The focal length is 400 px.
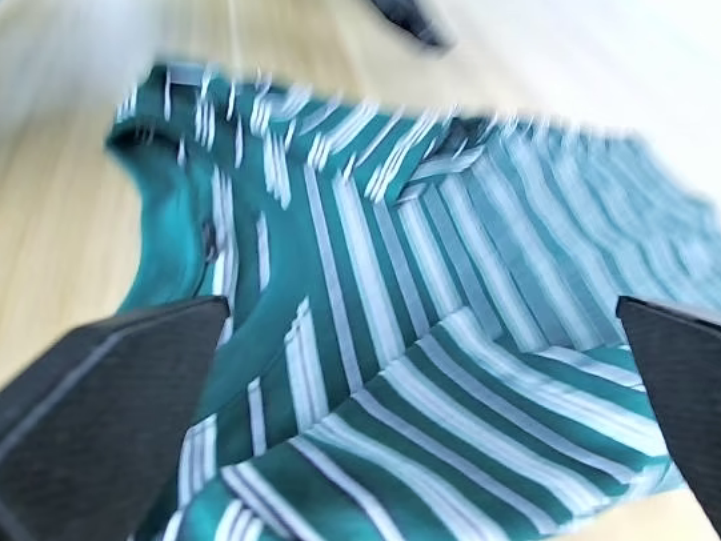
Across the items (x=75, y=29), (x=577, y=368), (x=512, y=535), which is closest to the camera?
(x=512, y=535)

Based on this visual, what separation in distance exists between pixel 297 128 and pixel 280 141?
0.049ft

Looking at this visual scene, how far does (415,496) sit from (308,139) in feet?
0.671

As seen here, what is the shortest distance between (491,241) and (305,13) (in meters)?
0.286

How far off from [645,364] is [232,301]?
15.6 cm

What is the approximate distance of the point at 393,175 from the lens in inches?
10.07

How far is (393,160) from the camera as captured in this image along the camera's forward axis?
259mm

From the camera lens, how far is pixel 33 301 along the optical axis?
0.166 meters

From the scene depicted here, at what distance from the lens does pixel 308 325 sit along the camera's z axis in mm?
188

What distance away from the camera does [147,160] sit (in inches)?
8.63

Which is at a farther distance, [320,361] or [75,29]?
[75,29]

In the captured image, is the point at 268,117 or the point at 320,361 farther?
the point at 268,117

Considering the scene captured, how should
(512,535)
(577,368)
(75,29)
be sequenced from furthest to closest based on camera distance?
(75,29) > (577,368) > (512,535)

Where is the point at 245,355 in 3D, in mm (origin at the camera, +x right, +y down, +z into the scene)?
(-48, 36, 173)

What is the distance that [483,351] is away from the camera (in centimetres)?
19.7

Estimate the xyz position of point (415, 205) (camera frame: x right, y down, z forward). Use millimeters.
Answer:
(34, -40, 250)

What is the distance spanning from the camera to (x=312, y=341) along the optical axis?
184mm

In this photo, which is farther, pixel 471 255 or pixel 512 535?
pixel 471 255

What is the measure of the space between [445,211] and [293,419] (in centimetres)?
15.5

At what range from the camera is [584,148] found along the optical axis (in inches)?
13.14

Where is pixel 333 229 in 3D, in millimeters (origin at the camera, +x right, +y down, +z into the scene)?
(-15, -22, 225)

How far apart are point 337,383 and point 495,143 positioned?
0.712 feet

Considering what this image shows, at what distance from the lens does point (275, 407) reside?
164mm
